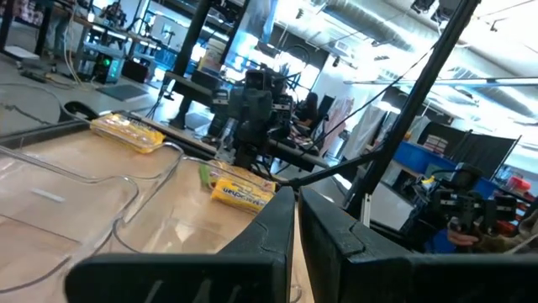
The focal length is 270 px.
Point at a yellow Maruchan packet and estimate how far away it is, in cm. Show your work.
Pixel: (113, 126)
Edge pixels: (96, 118), (160, 146)
Span in pixels = √((160 − 96)² + (146 − 118)²) = 70 px
True span ≈ 15.7 cm
Distance from the camera = focal length × true span / span in pixels = 270 × 15.7 / 70 = 60.6 cm
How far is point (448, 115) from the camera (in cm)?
502.1
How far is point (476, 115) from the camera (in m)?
4.87
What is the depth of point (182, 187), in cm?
54.4
